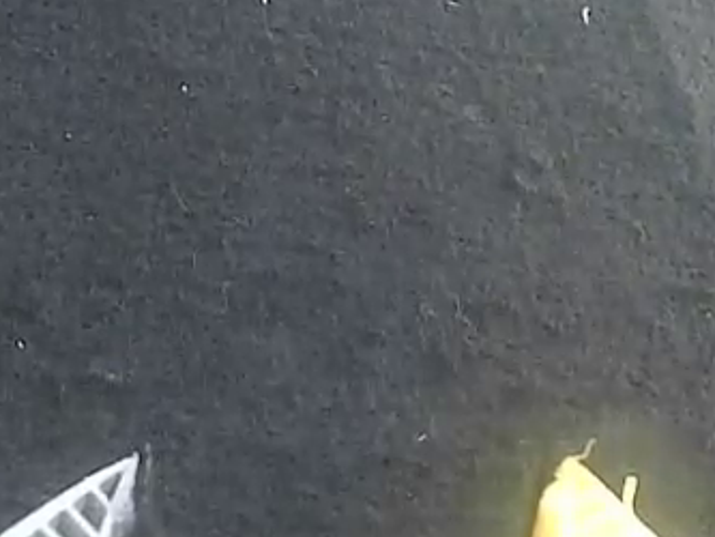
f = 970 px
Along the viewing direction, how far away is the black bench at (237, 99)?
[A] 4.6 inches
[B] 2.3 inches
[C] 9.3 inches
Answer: C
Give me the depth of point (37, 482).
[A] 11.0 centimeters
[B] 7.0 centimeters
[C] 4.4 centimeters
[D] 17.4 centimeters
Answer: D
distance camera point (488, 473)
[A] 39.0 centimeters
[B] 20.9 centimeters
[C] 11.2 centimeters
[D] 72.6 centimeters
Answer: B
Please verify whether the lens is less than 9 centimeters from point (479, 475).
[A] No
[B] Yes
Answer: A
